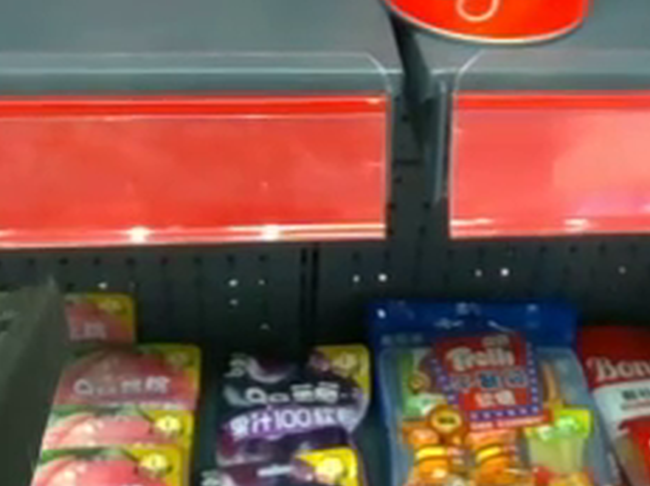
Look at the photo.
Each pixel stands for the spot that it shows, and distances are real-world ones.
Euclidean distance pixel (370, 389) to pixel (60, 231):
17.7 inches
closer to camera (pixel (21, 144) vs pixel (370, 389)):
pixel (21, 144)
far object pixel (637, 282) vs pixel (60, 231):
pixel (637, 282)
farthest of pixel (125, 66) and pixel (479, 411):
pixel (479, 411)
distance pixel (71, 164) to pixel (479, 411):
17.7 inches
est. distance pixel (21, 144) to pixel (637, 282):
23.6 inches
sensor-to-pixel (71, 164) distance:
9.9 inches
